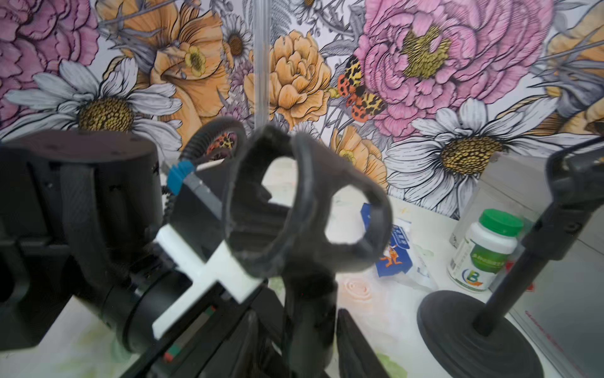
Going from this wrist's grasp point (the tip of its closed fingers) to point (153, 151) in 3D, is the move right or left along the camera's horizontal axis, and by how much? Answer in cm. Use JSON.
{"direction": "left", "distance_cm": 9.2}

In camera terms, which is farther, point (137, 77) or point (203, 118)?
point (203, 118)

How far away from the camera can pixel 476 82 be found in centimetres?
41.5

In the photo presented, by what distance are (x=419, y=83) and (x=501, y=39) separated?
13.4 cm

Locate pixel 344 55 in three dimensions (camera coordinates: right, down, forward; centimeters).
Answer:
(12.7, -34.7, 55.4)

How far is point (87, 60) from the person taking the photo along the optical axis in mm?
415

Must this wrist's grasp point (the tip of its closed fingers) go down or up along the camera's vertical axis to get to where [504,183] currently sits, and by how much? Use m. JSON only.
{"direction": "up", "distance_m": 0.070}

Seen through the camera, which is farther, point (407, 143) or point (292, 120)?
point (292, 120)

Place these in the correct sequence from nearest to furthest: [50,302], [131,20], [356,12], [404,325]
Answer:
[50,302] < [404,325] < [131,20] < [356,12]

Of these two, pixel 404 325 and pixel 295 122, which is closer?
pixel 404 325

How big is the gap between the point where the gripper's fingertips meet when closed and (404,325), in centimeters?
21.9

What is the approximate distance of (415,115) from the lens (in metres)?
0.497

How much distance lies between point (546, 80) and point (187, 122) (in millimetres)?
774

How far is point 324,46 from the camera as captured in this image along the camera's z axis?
0.578 meters

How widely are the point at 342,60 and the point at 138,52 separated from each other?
1.586ft

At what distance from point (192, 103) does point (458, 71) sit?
2.109ft

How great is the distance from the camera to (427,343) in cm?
23.1

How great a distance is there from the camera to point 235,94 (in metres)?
0.692

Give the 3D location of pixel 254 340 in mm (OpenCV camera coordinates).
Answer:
(-17, 55, 87)

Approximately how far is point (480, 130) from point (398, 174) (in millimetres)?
179

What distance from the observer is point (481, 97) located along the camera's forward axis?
0.418 m

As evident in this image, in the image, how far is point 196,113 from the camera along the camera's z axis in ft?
2.001

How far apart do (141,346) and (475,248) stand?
37.0 centimetres

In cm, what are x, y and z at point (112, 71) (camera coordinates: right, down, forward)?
(-39.0, -24.9, 44.7)

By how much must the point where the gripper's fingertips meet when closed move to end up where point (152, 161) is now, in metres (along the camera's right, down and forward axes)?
(-0.091, -0.072, 0.037)

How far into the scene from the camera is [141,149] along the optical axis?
0.130 meters

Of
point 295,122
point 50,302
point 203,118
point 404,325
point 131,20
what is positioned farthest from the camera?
point 295,122
